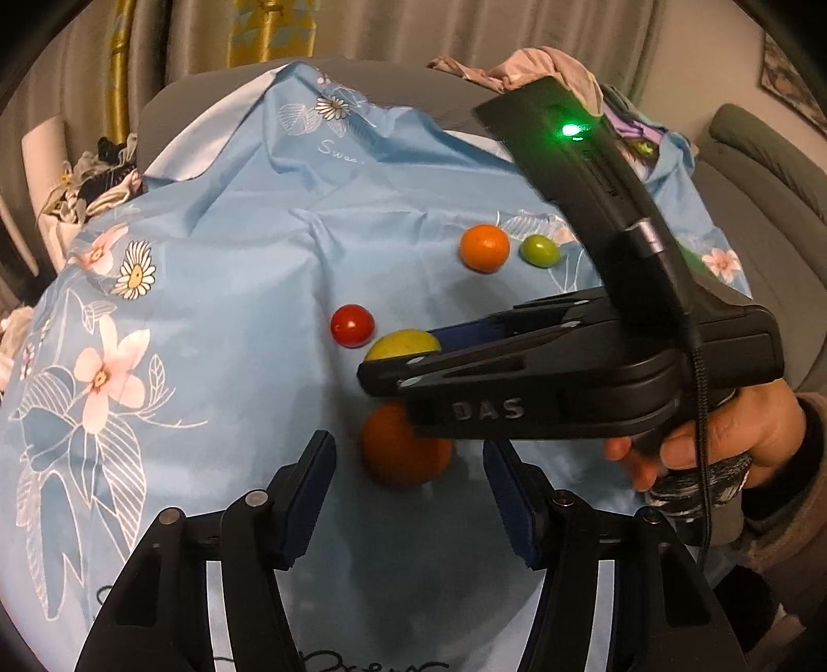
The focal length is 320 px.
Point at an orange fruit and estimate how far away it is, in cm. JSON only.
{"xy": [397, 458], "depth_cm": 12.7}
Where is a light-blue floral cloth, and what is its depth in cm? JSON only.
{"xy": [182, 365], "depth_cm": 16.8}
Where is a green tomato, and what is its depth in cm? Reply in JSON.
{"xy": [538, 250], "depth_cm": 29.7}
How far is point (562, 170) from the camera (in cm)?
6.5
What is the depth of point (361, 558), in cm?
11.9
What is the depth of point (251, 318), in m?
0.19
